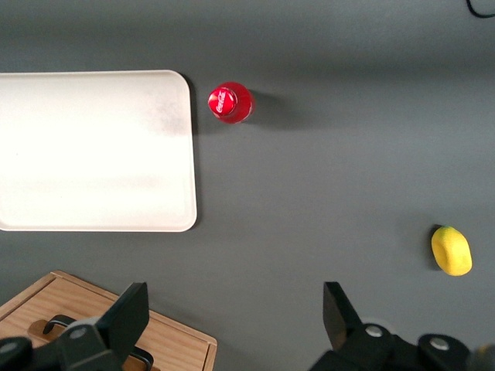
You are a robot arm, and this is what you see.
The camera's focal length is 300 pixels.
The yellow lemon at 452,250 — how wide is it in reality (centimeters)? Approximately 5.9 cm.
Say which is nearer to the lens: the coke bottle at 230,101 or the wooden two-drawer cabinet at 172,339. The coke bottle.
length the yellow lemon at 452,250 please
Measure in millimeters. Approximately 83 mm.
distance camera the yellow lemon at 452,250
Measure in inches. Approximately 18.2 in.
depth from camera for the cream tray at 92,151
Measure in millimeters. Approximately 489 mm.
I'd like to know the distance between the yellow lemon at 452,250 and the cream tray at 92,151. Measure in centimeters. Approximately 59.9 cm.
